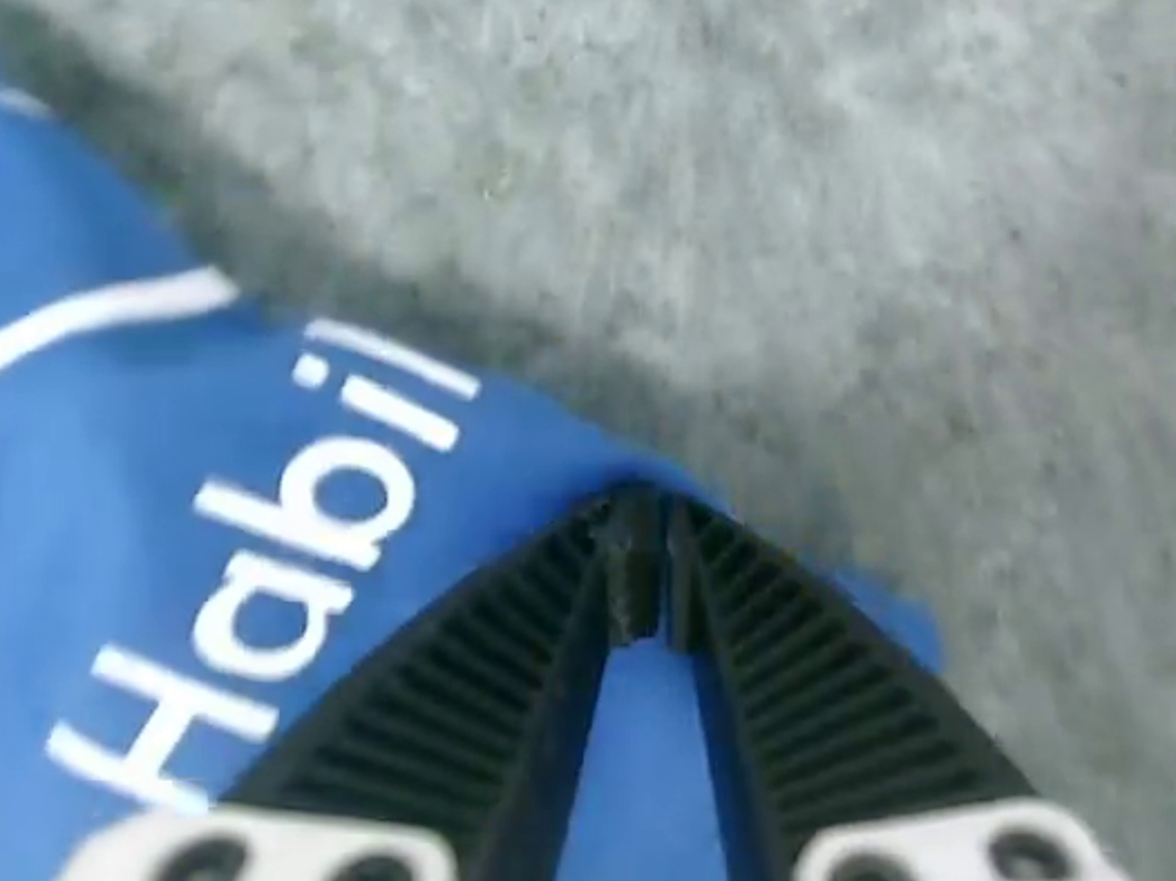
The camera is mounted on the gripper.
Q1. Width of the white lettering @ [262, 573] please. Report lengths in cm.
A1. ~1.3cm

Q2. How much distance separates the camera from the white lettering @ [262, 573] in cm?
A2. ~11.8cm

